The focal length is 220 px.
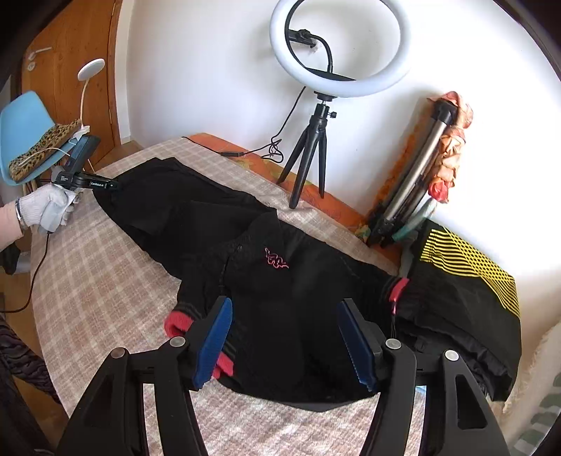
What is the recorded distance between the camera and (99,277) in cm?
24.2

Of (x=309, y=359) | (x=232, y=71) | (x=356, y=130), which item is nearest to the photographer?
(x=309, y=359)

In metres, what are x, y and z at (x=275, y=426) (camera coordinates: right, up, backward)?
(-0.008, -0.200, -0.170)

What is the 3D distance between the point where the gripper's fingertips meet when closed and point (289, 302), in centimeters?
13.0

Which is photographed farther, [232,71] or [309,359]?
[232,71]

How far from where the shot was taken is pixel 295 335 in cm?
22.4

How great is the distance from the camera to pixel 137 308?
0.231 metres

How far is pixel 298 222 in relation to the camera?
1.210 ft

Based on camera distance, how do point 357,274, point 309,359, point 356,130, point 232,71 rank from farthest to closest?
point 232,71
point 356,130
point 357,274
point 309,359

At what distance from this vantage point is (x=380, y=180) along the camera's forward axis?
0.387 m

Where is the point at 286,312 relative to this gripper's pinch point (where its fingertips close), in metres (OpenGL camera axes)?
(0.003, -0.045, -0.114)

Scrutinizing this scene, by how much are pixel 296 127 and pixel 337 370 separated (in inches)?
19.23

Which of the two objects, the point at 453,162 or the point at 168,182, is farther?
the point at 168,182

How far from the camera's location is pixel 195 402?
0.577ft

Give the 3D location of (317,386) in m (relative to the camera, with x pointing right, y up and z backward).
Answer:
(0.037, -0.151, -0.189)

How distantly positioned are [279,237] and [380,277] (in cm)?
15.3

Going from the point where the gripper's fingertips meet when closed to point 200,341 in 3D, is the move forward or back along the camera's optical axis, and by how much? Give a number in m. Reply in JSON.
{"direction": "back", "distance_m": 0.058}

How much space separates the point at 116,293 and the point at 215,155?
1.261ft

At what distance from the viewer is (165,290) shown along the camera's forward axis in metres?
0.255

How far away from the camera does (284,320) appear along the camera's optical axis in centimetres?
23.5

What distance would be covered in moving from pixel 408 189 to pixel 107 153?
1.819 meters

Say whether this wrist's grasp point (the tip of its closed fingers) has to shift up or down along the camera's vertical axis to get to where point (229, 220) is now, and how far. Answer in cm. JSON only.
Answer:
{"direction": "up", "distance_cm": 7.1}

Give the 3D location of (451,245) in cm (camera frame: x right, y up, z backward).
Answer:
(27.1, -0.4, -26.7)

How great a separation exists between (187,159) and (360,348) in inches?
20.76

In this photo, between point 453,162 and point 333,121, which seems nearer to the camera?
point 453,162

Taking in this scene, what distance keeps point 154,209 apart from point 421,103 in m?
0.492

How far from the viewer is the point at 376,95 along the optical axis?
29.5 centimetres
